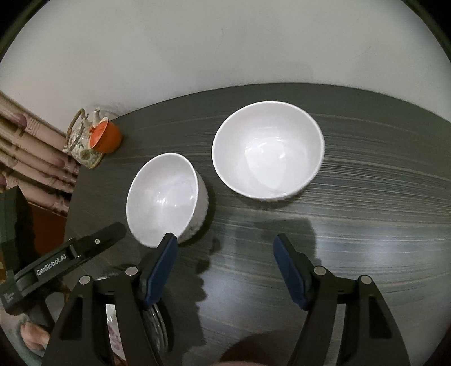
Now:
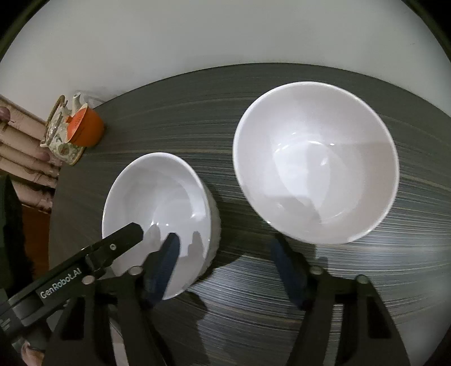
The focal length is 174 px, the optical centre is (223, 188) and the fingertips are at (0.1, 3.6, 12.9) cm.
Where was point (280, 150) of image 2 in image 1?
[249, 150]
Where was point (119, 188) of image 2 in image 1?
[138, 183]
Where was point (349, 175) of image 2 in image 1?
[300, 164]
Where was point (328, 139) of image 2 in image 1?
[284, 140]
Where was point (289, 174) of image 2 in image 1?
[256, 165]
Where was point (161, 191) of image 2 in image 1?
[170, 181]
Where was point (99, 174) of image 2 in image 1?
[117, 174]
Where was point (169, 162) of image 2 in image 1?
[177, 160]
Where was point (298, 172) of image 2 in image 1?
[263, 164]
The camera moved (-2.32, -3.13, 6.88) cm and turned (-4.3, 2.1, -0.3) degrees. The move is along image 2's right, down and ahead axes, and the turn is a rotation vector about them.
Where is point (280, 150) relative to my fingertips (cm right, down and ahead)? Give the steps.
Same point in image 1: (249, 150)
Lens distortion: small
With the camera's turn undone = (249, 150) rotated by (4.3, -2.1, 0.3) degrees = (243, 136)
Disparity in x = 243 − 280 = -37 px
Pixels from centre = 243 − 223 = 20 px
Depth = (focal length × move right − pixels from centre × move ahead) / disparity = (174 × (-2.32) − 20 × 6.88) / (-37) = (-403.68 − 137.6) / (-37) = -541.28 / (-37) = 14.6 cm
Right of the camera ≈ 5.1 cm
Down from the camera ≈ -3.4 cm
From the fingertips = (right, down, depth) − fingertips = (5.1, -3.4, 14.6) − (0.1, 3.6, 12.9) = (5.0, -7.0, 1.7) cm
Is that point where the fingertips would close? no
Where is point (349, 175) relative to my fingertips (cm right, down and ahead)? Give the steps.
Same point in image 1: (300, 164)
Lens distortion: too large to triangulate
Estimated depth ≈ 11.8 cm
Right of the camera ≈ 10.6 cm
Down from the camera ≈ -1.1 cm
From the fingertips = (right, down, depth) − fingertips = (10.6, -1.1, 11.8) − (0.1, 3.6, 12.9) = (10.5, -4.7, -1.1) cm
Is that point where the fingertips would close? no
